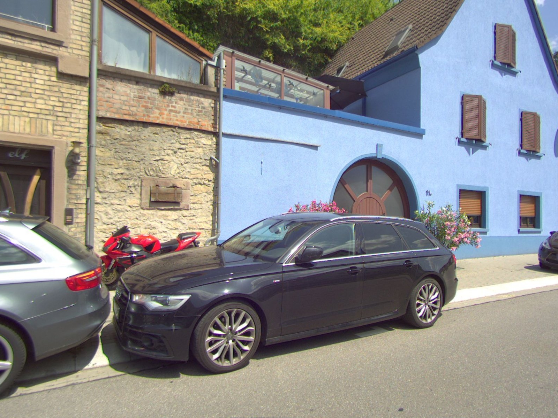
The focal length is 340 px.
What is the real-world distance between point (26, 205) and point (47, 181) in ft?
1.80

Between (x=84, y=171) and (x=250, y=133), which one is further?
(x=250, y=133)

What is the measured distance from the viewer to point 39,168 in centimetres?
558

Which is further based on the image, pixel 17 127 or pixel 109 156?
pixel 109 156

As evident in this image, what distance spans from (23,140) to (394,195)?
10.1m

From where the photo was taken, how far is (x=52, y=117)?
5.48m

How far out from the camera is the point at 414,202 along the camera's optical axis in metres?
10.8

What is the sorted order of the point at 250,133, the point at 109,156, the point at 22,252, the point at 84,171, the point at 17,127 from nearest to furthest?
1. the point at 22,252
2. the point at 17,127
3. the point at 84,171
4. the point at 109,156
5. the point at 250,133

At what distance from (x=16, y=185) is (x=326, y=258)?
5117 mm

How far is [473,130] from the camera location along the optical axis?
11944 mm

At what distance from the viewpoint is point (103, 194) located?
6.37m

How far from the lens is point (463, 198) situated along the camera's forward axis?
12.3m

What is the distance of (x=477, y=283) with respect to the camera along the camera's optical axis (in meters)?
7.41

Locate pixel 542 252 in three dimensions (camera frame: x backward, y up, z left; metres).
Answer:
(-9.64, -1.14, -7.09)

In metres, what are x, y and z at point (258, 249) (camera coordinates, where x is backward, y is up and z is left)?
(-5.19, -0.59, 0.31)

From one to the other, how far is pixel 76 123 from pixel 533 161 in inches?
638

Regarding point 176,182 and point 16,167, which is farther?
point 176,182

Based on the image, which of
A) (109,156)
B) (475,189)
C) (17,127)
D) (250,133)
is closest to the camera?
(17,127)

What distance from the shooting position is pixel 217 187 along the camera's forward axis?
735 cm

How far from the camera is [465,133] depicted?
39.2ft

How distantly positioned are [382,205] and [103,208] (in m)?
8.87

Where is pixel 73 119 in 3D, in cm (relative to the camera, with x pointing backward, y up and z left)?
(-564, 146, 346)

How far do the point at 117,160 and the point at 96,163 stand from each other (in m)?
0.38
